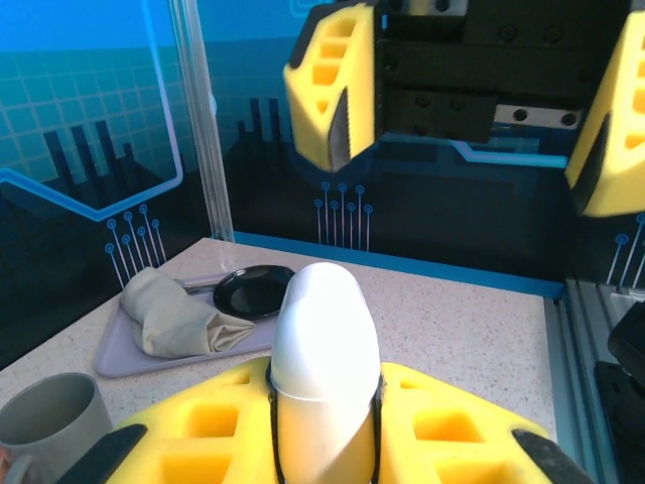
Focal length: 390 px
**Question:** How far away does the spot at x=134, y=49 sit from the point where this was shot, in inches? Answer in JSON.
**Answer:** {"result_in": 27}

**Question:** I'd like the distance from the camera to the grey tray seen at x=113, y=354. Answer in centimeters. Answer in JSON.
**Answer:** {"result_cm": 56}

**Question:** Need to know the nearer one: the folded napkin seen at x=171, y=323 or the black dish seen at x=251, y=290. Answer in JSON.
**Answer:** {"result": "folded napkin"}

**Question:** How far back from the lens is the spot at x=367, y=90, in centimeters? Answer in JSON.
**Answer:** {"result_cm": 15}

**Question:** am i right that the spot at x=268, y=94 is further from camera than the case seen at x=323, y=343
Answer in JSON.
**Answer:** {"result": true}

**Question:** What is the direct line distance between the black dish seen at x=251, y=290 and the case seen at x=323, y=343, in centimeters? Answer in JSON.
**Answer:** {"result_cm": 62}

